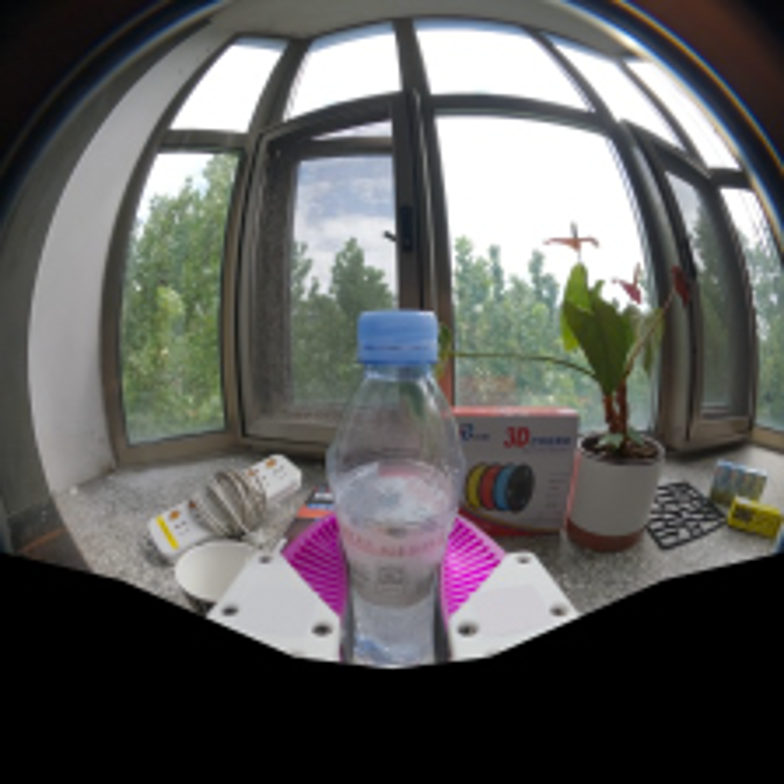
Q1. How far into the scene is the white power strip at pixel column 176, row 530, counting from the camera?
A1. 13.6 inches from the camera.

